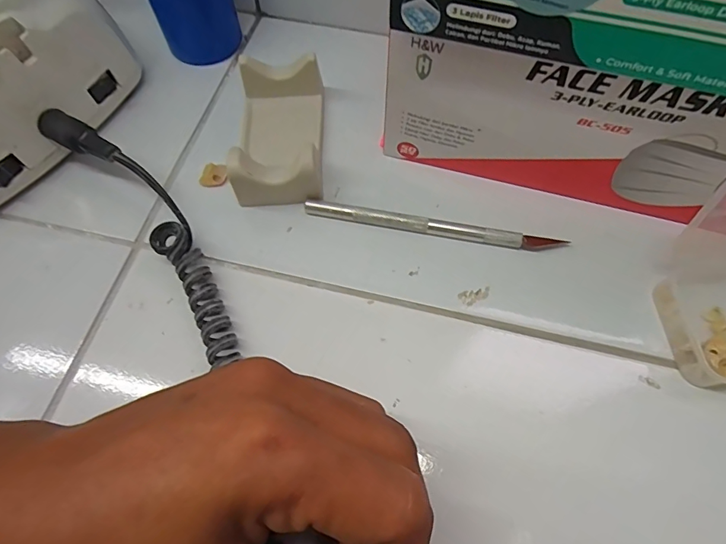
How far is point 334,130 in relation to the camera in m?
0.27

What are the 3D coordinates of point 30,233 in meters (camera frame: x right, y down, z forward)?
(-0.178, -0.020, 0.235)

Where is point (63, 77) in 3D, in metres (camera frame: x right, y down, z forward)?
(-0.158, -0.103, 0.232)

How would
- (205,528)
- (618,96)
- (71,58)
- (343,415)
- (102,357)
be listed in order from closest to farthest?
(205,528) → (343,415) → (618,96) → (102,357) → (71,58)

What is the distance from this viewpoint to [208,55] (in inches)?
11.57

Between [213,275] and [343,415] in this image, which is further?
[213,275]

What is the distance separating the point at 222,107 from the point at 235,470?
0.24m

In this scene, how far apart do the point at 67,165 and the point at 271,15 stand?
0.563 feet

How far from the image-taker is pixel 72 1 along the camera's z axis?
230 mm

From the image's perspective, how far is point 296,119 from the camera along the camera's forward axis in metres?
0.26

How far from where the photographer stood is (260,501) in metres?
0.11

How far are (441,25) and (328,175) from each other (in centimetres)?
10.6

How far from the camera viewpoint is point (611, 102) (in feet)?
0.60

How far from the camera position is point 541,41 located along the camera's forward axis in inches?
6.42

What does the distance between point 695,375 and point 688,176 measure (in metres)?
0.09

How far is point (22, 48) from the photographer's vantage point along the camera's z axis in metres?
0.22

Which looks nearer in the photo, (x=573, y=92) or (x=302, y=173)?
(x=573, y=92)

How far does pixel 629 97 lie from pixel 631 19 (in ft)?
0.14

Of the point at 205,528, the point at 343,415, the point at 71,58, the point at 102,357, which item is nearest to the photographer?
the point at 205,528

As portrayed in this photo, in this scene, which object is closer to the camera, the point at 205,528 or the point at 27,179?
the point at 205,528

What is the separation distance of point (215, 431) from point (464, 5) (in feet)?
0.54

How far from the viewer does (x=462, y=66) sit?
0.22 metres

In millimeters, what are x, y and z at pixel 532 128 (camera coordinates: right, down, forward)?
(94, -80, 244)
